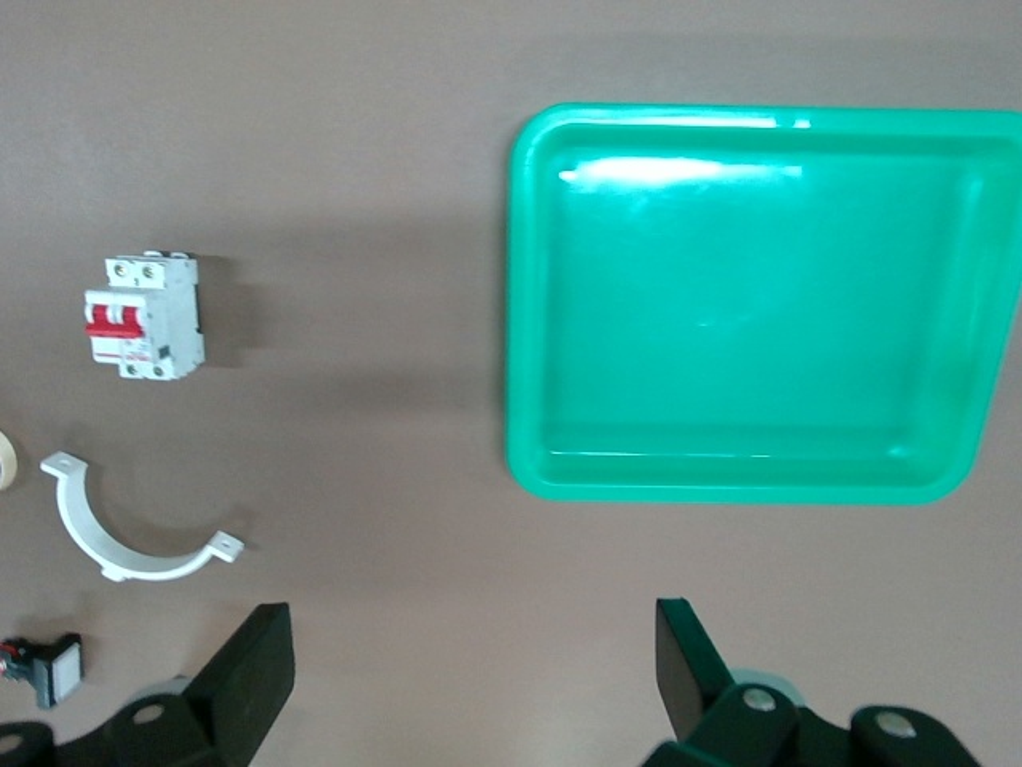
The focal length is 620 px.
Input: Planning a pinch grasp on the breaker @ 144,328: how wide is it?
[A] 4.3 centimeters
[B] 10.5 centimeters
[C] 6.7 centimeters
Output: C
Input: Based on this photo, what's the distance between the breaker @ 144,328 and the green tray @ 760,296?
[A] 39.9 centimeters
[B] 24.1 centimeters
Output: A
